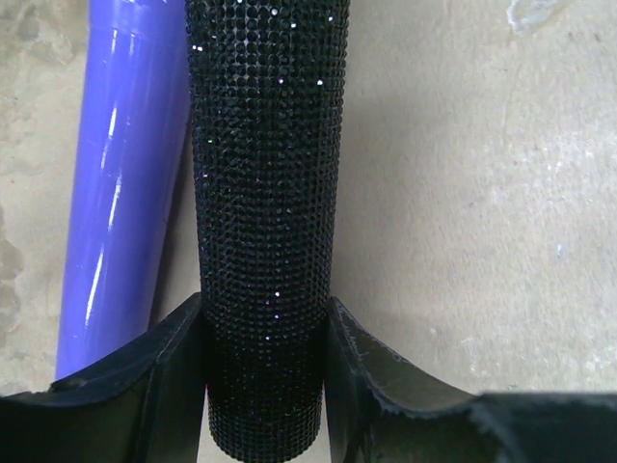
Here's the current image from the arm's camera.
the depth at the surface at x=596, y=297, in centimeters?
13.2

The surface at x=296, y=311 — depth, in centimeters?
10.8

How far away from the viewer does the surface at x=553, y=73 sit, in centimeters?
12.8

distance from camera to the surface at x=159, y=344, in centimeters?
9.3

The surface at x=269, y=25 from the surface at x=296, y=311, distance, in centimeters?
6.7

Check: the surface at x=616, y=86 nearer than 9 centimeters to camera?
No

